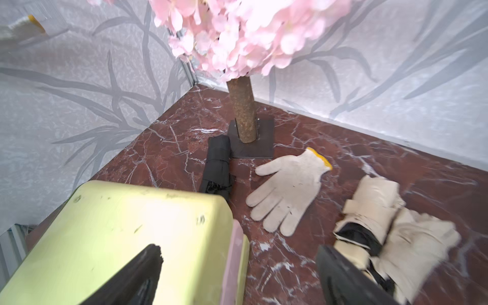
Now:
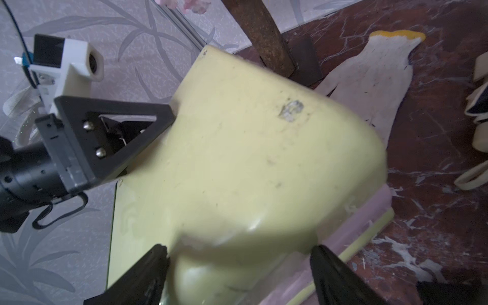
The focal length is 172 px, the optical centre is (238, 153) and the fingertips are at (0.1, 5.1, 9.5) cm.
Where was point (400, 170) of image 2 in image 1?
[296, 252]
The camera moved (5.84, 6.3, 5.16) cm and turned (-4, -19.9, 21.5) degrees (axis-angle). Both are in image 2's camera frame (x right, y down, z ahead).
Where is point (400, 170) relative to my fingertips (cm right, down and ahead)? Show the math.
Same point in image 1: (296, 252)
Lens distortion: small, but non-square pixels can throw off triangulation
Estimated depth ≈ 22.5 cm
Right of the camera ≈ 21.4 cm
Down from the camera ≈ 2.0 cm
Offset = (right, down, depth) - fingertips = (21.4, 2.0, 22.5) - (0.1, 5.1, 9.5) = (21.3, -3.1, 13.0) cm
Between the fingers? no
